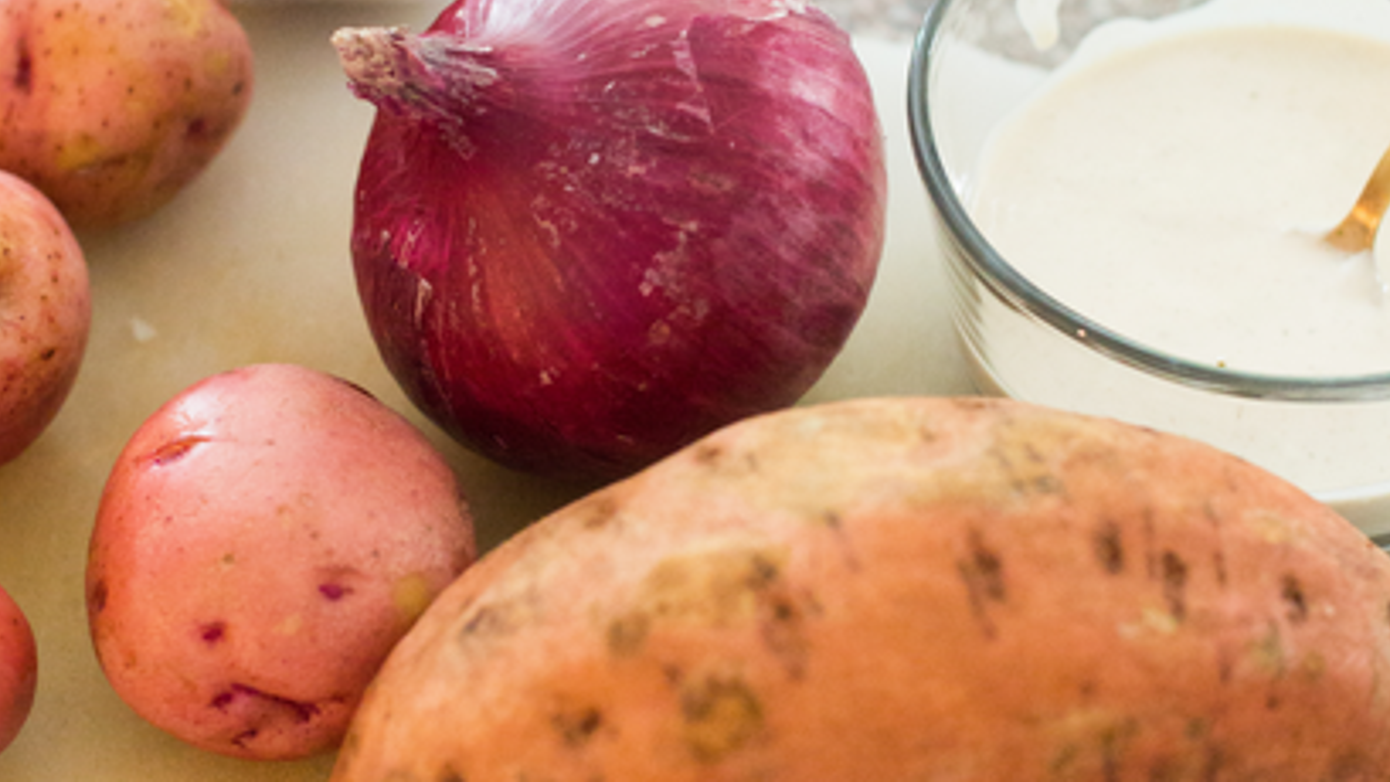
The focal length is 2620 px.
1. Could you work out the distance between pixel 39,501 and the red potato seen at 266,559?
(A) 14.2 centimeters (B) 8.5 centimeters
B
2. the depth at the red potato seen at 266,559?
(A) 43.7 centimeters (B) 23.7 centimeters
A
3. Tell me the distance from the viewpoint to the red onion.
(A) 185.6 centimeters (B) 91.5 centimeters (C) 376.6 centimeters (D) 45.1 centimeters
D
4. Compute the depth of pixel 759,294 in camera coordinates.
(A) 45.6 centimeters (B) 94.8 centimeters
A
